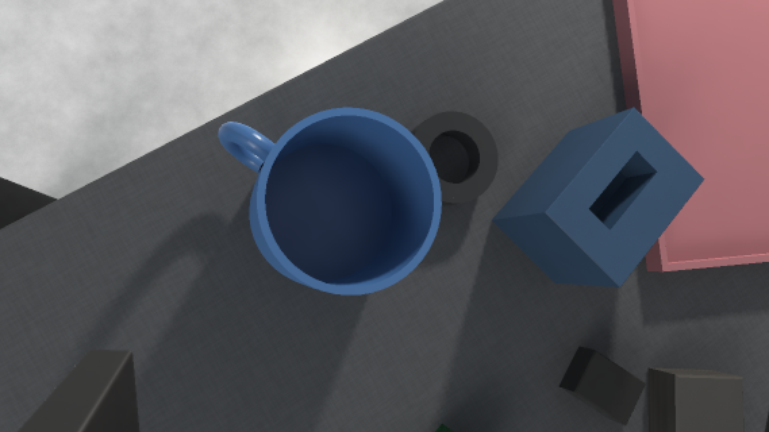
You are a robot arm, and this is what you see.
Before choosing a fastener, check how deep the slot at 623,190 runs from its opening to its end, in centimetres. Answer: 3.0 centimetres.
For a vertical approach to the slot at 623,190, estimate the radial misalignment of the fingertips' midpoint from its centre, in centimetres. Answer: 19.2 centimetres.
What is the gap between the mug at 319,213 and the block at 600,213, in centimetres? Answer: 6.1 centimetres.
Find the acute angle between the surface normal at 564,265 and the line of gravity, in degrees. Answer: 90 degrees.
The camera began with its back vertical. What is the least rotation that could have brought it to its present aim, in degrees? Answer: 76 degrees.
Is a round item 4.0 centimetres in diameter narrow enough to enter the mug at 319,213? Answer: Yes.
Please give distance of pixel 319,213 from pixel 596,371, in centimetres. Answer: 18.8 centimetres.
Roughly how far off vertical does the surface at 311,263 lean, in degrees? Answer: 90 degrees.
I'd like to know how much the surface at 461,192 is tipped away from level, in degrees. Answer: 0 degrees.
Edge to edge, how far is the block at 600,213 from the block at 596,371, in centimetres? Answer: 4.1 centimetres.
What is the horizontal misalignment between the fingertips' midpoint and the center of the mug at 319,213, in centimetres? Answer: 5.7 centimetres.
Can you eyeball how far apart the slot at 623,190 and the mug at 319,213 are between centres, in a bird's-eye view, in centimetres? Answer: 15.1 centimetres.
